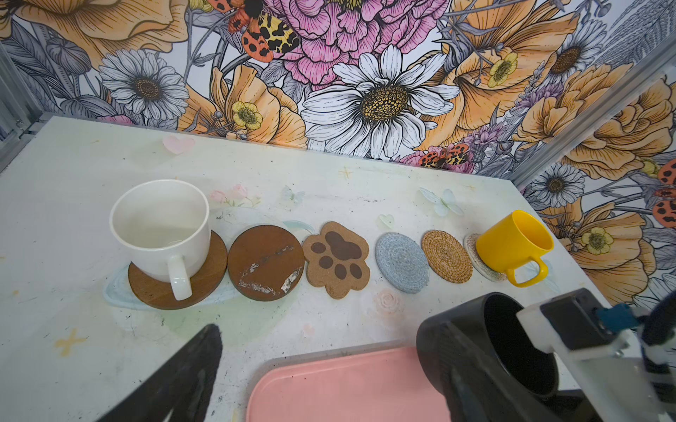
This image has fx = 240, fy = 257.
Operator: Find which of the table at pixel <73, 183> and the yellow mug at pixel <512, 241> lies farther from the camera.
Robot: the yellow mug
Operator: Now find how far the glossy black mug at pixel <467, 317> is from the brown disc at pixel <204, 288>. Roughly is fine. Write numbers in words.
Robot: twelve inches
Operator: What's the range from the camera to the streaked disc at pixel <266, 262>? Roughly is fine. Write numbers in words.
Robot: thirteen inches
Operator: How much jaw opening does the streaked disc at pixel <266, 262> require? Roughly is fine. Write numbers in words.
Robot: four inches
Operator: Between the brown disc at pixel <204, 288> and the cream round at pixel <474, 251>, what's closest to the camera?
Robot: the brown disc
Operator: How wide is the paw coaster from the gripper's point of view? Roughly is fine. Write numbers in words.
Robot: five inches
